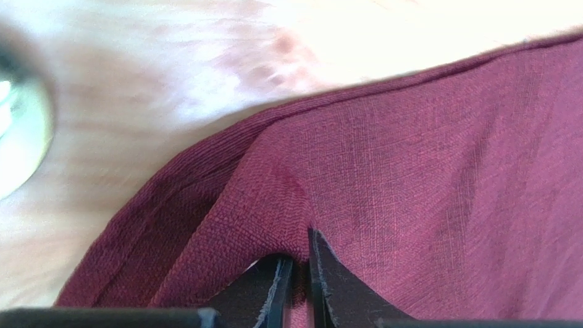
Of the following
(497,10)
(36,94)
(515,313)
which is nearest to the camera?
(36,94)

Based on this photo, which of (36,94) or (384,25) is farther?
(384,25)

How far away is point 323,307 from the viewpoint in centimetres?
7.7

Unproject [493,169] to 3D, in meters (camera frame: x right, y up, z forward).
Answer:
(0.102, -0.003, 0.199)

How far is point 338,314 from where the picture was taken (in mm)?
71

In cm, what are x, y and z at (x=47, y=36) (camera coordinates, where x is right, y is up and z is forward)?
(-6.1, 3.2, 10.3)

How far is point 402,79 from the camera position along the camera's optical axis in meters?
0.156

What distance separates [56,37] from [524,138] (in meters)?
0.207

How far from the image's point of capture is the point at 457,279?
8.38 inches

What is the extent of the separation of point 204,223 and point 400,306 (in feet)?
0.414

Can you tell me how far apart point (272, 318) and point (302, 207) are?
0.250 ft

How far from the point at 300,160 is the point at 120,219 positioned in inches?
2.43

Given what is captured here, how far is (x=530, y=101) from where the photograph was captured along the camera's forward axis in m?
0.197

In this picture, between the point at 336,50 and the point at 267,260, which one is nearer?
the point at 267,260

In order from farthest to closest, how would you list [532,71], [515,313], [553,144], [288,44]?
[515,313]
[553,144]
[532,71]
[288,44]

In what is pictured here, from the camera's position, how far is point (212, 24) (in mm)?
120

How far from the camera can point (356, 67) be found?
0.483 ft

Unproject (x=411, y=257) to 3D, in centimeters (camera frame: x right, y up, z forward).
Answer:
(5.7, -4.5, 18.7)

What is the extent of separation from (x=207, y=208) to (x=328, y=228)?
5.1 centimetres

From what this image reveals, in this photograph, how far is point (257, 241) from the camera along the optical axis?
0.391ft

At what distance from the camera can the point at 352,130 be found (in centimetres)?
15.1

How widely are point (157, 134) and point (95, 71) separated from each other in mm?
24

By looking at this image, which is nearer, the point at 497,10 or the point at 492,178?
the point at 497,10
